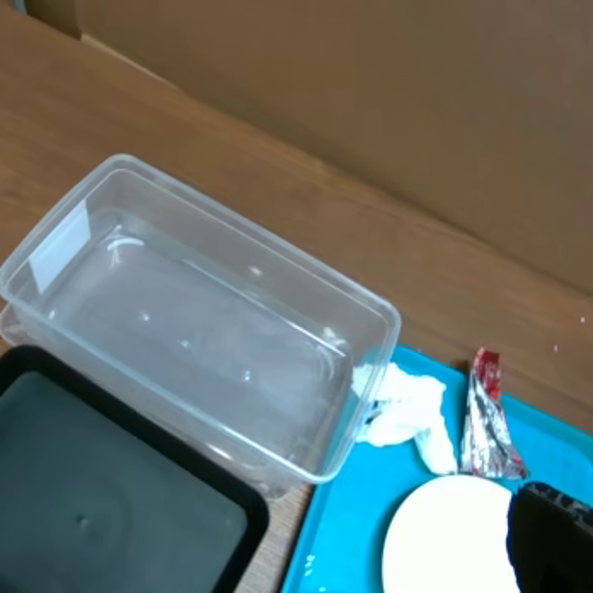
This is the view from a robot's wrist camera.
[request] Tell me whether the hand should shift up or down, as the wrist camera sees it, to point at the teal tray at column 334, row 571. Reply in plain English.
[reply] Aiming the end effector at the teal tray at column 334, row 571 requires, in the camera image, a move down.
[request] Is the teal tray at column 334, row 571 located at the right of the gripper, in this picture? True or false?
[reply] true
[request] Tool tip moves 20 inches along its heading. Still short of the teal tray at column 334, row 571 afterwards? True or false?
[reply] false
